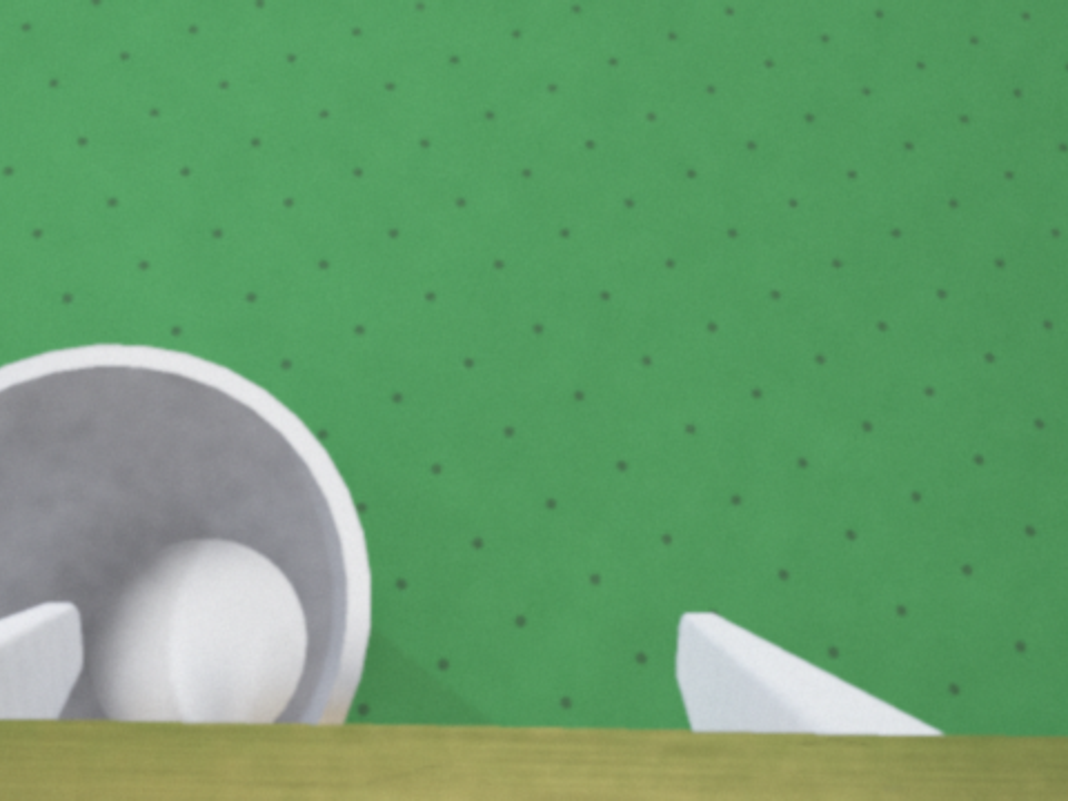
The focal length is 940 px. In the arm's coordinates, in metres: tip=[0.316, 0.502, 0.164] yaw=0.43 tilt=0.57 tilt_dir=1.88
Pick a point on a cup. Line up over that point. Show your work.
Cup: pixel (114, 532)
Spot straight below the gripper: (375, 664)
Gap right in the picture: about -0.055 m
Gap up in the picture: about 0.024 m
Picture right, in the arm's axes = (cos(yaw), sin(yaw)) = (cos(0.43), sin(0.43)) = (0.909, 0.417)
Picture up, in the arm's axes = (-sin(yaw), cos(yaw)) = (-0.417, 0.909)
Move = gap right * picture right + gap up * picture up = -0.055 * (0.909, 0.417) + 0.024 * (-0.417, 0.909) = (-0.060, -0.001) m
New position = tip + move = (0.316, 0.502) + (-0.060, -0.001) = (0.256, 0.501) m
Distance to move = sqrt((-0.060)^2 + (-0.001)^2) = 0.060 m
Already lined up (within 0.02 m)? 0.060 >= 0.02, so no
